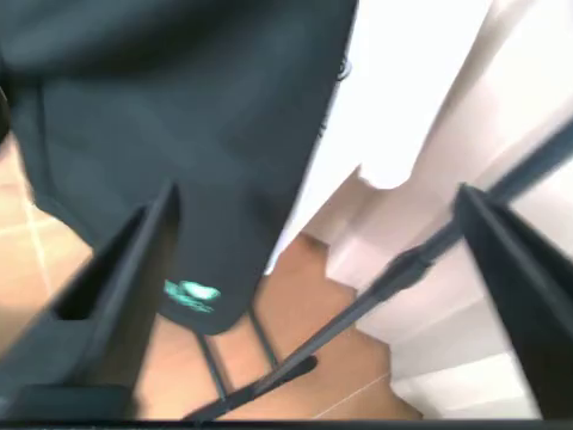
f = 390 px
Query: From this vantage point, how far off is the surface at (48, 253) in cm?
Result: 110.4 cm
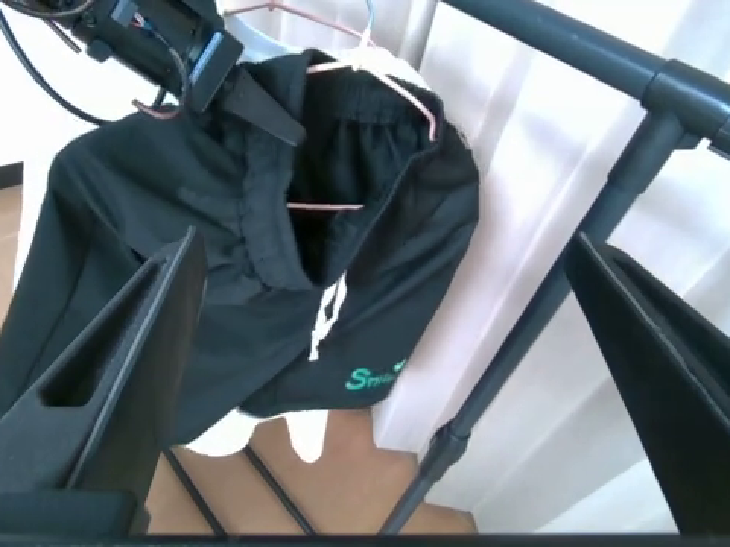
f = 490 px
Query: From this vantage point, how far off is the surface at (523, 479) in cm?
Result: 108.1 cm
